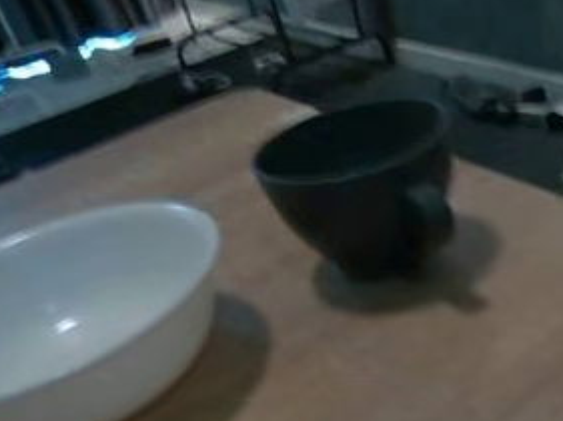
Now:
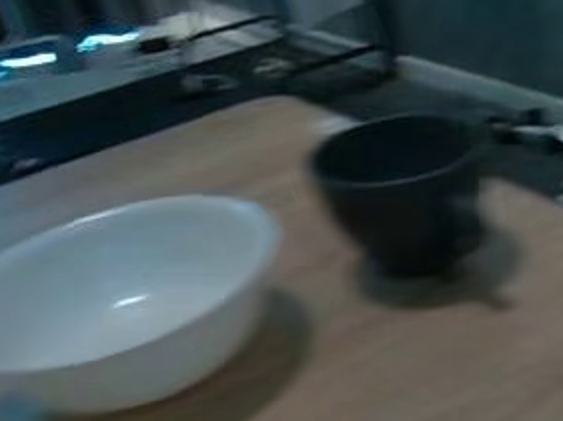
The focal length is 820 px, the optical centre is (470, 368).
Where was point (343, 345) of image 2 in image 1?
[303, 358]
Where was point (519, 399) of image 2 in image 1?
[492, 411]
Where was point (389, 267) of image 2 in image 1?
[349, 269]
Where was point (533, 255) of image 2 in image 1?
[511, 246]
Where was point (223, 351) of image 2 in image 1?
[170, 373]
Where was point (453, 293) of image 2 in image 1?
[423, 293]
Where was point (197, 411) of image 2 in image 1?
out of view
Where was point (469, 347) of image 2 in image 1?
[439, 354]
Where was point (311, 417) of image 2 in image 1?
out of view
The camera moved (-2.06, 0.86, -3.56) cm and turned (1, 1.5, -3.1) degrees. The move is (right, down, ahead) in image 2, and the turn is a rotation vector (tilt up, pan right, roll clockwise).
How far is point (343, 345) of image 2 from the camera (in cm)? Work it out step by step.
In image 1: (303, 358)
Lens distortion: small
Without the rotation = (303, 358) rotated by (-1, -1.5, 3.1) degrees = (281, 363)
Disparity in x = 281 − 343 = -62 px
Pixels from centre = 281 − 470 = -189 px
Depth = (focal length × move right − pixels from centre × move ahead) / disparity = (820 × (-2.06) − (-189) × (-3.56)) / (-62) = (-1689.2 − 672.84) / (-62) = -2362.04 / (-62) = 38.1 cm
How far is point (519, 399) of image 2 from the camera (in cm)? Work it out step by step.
In image 1: (492, 411)
Lens distortion: small
Without the rotation = (492, 411) rotated by (-1, -1.5, 3.1) degrees = (468, 426)
Disparity in x = 468 − 519 = -51 px
Pixels from centre = 468 − 470 = -2 px
Depth = (focal length × move right − pixels from centre × move ahead) / disparity = (820 × (-2.06) − (-2) × (-3.56)) / (-51) = (-1689.2 − 7.12) / (-51) = -1696.32 / (-51) = 33.3 cm
